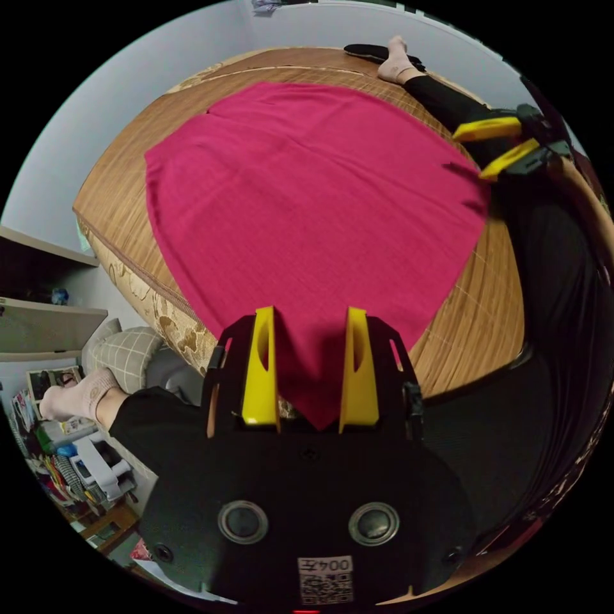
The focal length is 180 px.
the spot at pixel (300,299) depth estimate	11.4 in
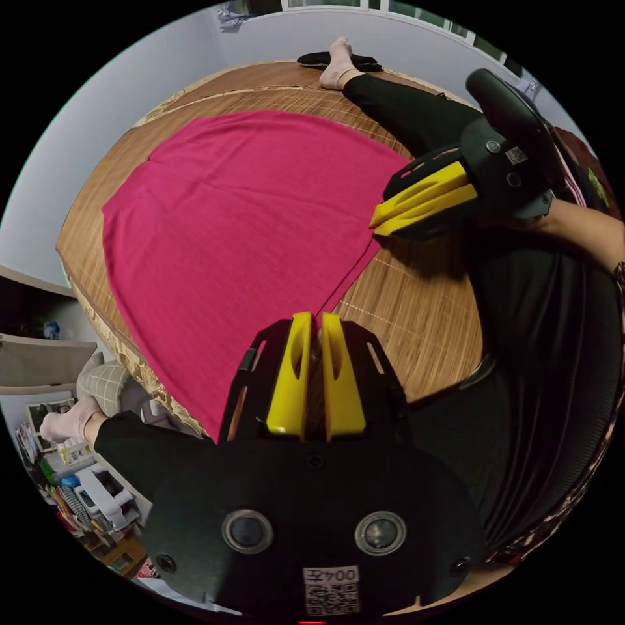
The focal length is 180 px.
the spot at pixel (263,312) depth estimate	12.7 in
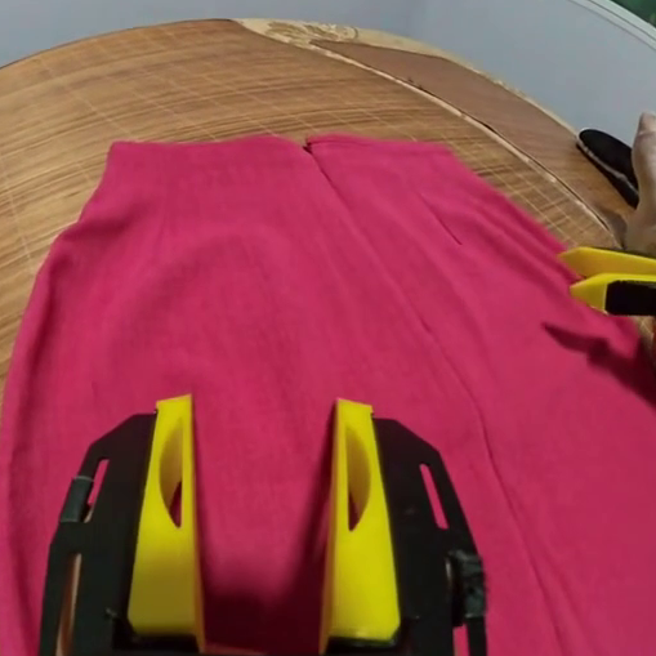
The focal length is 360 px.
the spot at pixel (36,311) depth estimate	9.9 in
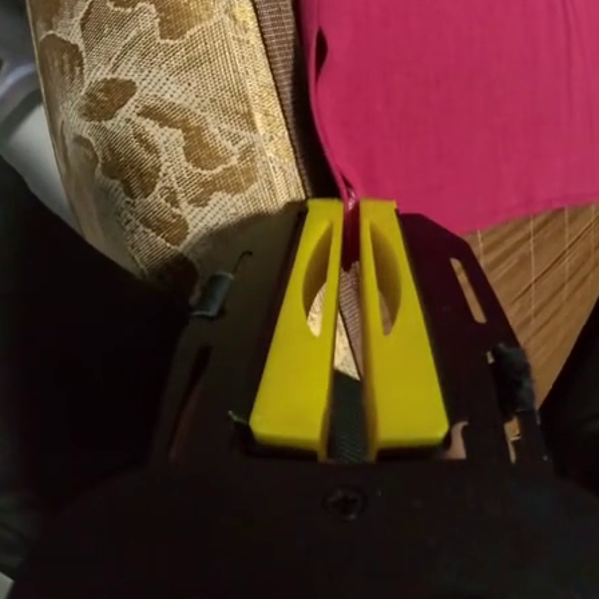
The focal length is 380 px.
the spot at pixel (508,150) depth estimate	13.7 in
